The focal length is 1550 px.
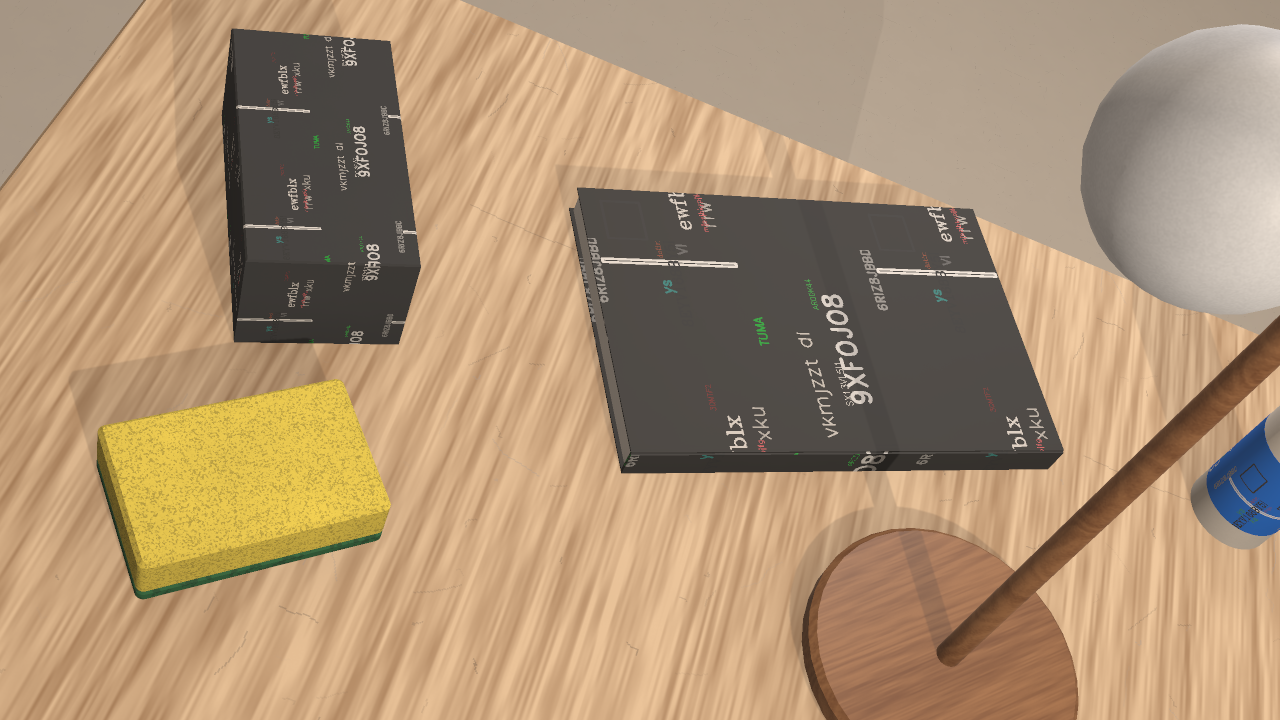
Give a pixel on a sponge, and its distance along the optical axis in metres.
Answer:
[239,486], 0.631 metres

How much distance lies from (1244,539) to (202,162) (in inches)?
22.04

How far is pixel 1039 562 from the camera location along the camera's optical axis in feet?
2.058

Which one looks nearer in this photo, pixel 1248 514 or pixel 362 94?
pixel 362 94

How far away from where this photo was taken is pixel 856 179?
34.91 inches

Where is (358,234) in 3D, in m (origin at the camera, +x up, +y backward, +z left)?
(0.055, -0.682, 0.123)

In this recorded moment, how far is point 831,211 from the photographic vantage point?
0.840 metres

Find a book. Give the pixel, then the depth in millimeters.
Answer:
[804,337], 783 millimeters

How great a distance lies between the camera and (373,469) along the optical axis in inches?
25.74

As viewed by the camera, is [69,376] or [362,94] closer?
[69,376]

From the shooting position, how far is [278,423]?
0.653 meters

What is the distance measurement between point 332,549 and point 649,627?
142 millimetres

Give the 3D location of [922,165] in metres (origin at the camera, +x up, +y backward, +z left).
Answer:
(0.289, -2.309, -0.420)

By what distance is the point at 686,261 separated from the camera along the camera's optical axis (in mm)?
789

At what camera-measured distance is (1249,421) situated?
2.843 ft

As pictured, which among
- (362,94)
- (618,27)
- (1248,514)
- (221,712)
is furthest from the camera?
(618,27)

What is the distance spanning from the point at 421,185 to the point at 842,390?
23.6 cm

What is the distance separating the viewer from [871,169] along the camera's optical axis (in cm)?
227.2

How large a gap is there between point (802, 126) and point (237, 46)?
162.6 cm
